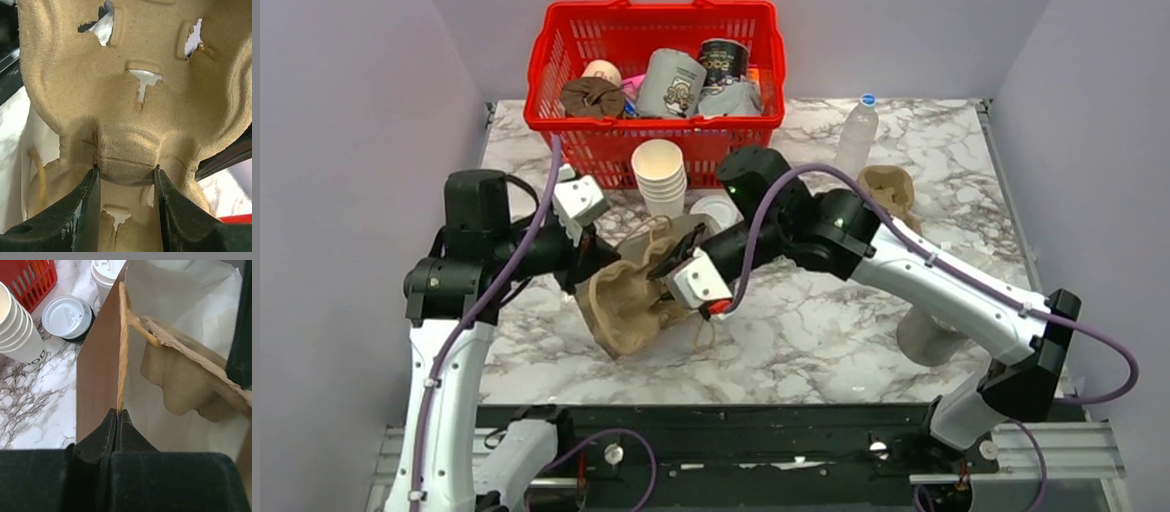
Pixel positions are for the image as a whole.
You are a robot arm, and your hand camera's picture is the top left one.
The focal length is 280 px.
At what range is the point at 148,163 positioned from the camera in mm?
137

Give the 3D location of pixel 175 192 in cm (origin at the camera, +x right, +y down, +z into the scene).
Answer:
(1.9, 2.6, 10.8)

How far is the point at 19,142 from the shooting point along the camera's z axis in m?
0.44

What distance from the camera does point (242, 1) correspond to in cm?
10.7

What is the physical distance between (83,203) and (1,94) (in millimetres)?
388

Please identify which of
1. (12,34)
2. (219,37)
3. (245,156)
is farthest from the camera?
(12,34)

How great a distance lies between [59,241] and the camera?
6.6 cm

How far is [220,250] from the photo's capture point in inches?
1.41

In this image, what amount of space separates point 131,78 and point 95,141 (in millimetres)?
37

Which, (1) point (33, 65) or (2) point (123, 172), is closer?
(1) point (33, 65)

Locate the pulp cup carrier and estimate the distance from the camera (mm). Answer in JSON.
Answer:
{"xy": [159, 75], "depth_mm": 144}

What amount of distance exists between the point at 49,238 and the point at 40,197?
9.6 cm

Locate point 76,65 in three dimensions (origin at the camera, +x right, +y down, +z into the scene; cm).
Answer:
(-2.3, -2.9, 13.5)

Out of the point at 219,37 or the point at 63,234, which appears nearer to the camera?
the point at 63,234

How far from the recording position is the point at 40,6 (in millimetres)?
108

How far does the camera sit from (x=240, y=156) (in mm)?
189

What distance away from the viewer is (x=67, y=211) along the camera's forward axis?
9.0 cm

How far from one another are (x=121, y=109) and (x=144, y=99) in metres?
0.01
